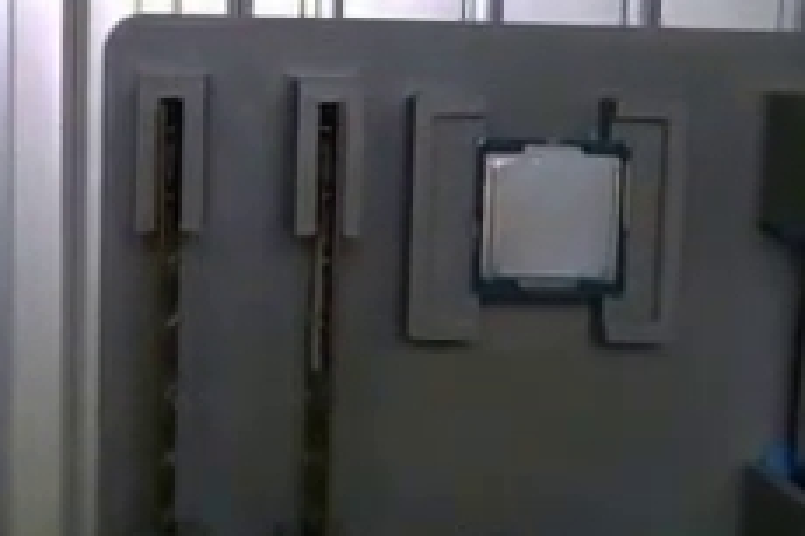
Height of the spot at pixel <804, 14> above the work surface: 0 in
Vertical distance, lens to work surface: 13 in
